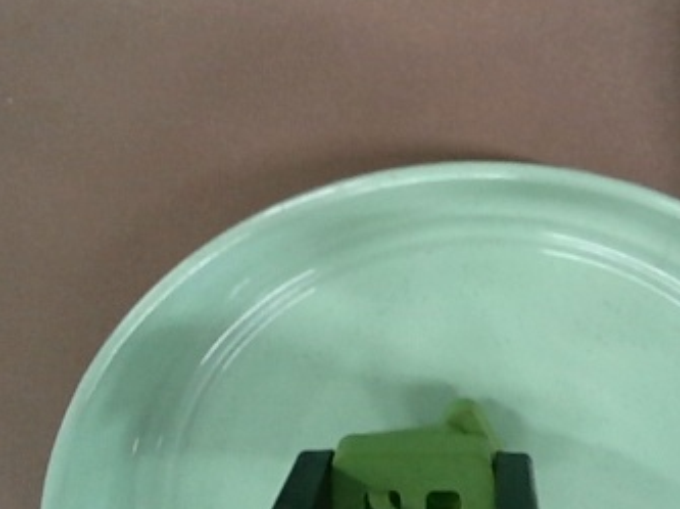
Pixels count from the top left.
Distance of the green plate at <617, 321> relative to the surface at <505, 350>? roughly 1.0 in
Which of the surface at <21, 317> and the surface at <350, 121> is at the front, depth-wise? the surface at <350, 121>
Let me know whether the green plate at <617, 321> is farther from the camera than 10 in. nope
